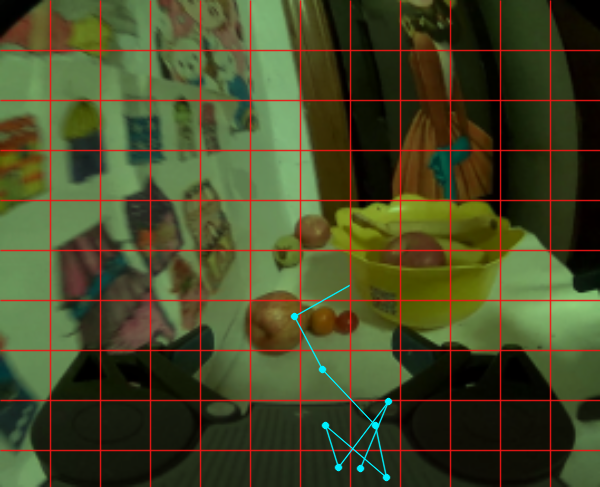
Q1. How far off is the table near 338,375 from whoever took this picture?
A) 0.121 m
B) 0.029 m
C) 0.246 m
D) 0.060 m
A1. C

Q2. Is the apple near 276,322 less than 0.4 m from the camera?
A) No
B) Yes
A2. B

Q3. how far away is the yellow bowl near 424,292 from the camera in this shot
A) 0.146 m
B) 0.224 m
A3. B

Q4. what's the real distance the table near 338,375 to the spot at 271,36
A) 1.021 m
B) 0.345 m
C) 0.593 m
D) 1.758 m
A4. C

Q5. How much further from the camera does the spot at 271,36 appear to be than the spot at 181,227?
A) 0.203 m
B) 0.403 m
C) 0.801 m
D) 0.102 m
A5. A

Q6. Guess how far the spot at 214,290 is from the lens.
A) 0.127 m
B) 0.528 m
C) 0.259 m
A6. C

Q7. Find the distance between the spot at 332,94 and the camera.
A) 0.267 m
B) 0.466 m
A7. B

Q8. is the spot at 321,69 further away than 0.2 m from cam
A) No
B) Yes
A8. B

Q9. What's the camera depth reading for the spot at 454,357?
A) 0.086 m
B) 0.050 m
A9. A

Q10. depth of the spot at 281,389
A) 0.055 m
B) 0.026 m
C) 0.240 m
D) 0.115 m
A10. C

